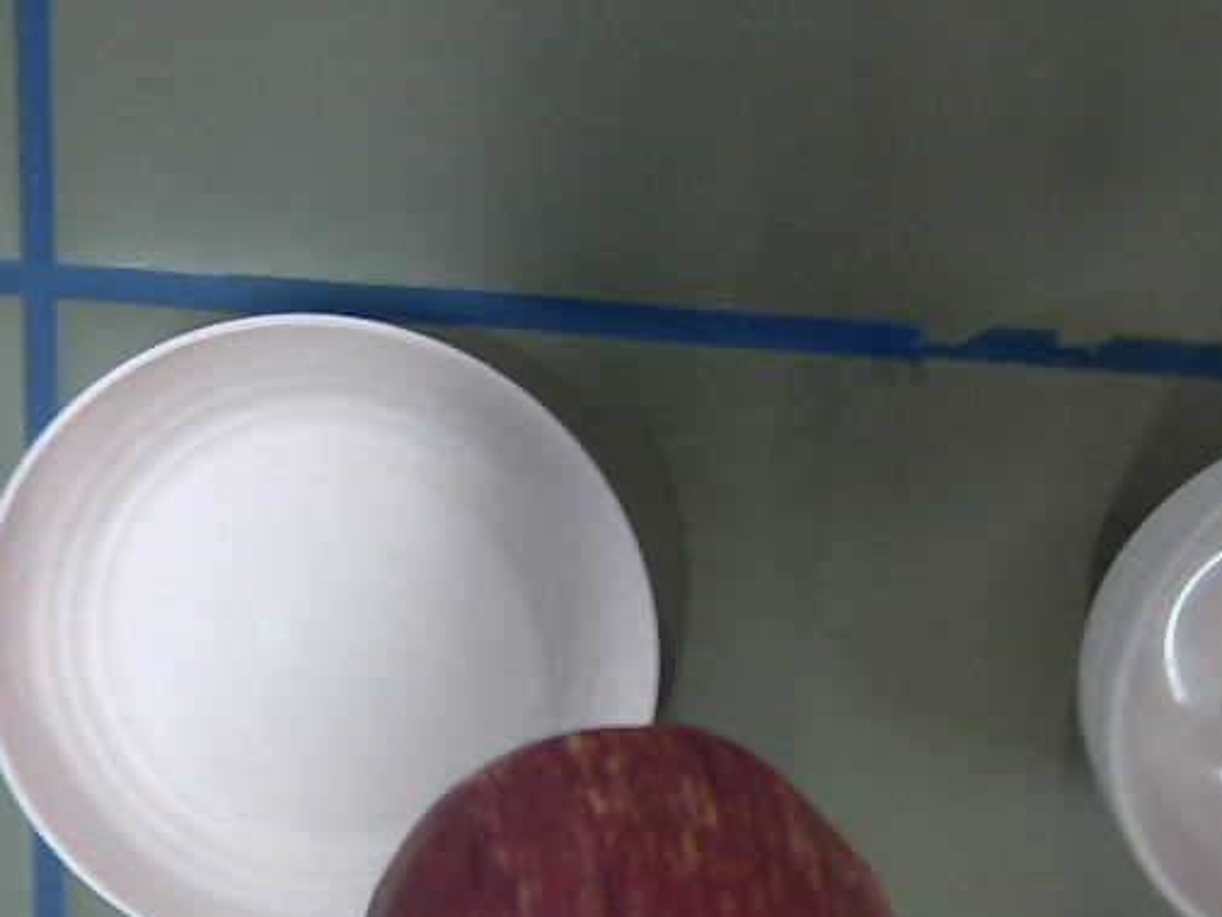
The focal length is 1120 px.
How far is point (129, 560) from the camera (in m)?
0.343
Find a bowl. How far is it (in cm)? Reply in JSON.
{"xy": [1186, 683], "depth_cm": 34.6}
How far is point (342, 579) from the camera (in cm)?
34.4
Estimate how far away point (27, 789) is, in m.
0.342
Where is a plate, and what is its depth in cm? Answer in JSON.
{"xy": [306, 567], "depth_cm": 34.4}
